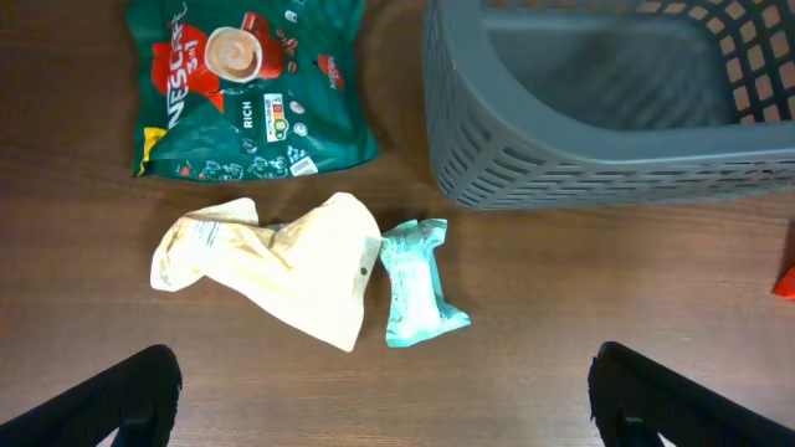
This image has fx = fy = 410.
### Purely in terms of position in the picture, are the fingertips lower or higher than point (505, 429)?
In the picture, the fingertips appear higher than point (505, 429).

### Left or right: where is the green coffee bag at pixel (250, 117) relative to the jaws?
Left, I think.

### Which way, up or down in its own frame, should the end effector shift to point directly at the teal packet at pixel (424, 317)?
It's down.

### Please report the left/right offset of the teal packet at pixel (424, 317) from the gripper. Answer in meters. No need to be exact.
Best guess: 0.02 meters to the right.

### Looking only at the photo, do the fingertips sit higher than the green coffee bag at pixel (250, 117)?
No.

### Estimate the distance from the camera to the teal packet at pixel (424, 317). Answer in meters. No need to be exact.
0.38 meters from the camera.

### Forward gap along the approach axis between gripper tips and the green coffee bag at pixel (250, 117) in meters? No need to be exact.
The green coffee bag at pixel (250, 117): 0.30 meters.

